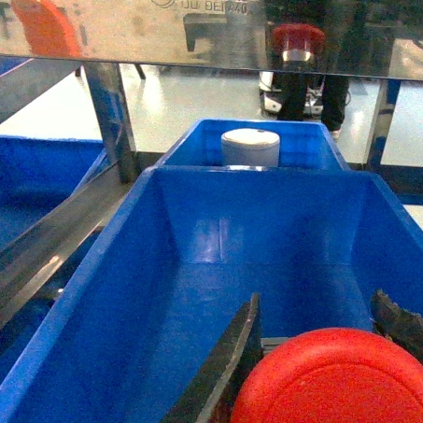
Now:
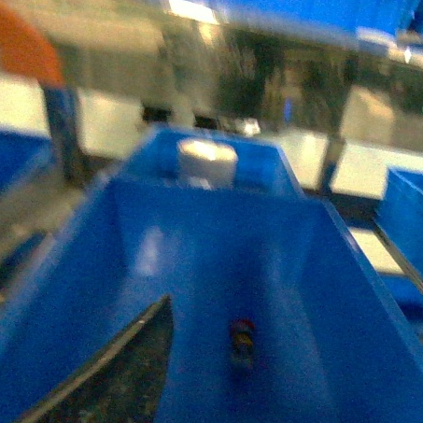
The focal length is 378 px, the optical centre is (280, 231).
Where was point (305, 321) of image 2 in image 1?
[361, 301]
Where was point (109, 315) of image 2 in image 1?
[165, 304]
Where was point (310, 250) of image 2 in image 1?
[361, 227]
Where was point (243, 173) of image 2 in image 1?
[287, 155]
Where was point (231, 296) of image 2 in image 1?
[282, 279]
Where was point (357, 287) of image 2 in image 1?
[413, 260]
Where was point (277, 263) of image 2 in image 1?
[328, 243]
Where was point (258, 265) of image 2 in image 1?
[308, 246]
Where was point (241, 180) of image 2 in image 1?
[285, 163]
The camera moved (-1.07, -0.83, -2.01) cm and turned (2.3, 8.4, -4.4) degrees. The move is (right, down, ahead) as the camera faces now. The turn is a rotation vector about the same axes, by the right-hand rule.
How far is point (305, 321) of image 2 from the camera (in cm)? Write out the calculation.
Match in image 1: (361, 301)
Lens distortion: small
With the camera's turn undone = (361, 301) rotated by (-2.3, -8.4, 4.4) degrees = (299, 319)
Shift in x = 299 − 305 = -6 px, too small to triangulate
Depth ≈ 60.0 cm
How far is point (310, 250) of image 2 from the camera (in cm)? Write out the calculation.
Match in image 1: (361, 227)
Lens distortion: small
With the camera's turn undone = (361, 227) rotated by (-2.3, -8.4, 4.4) degrees = (304, 246)
Shift in x = 304 − 310 = -6 px, too small to triangulate
Depth ≈ 63.6 cm
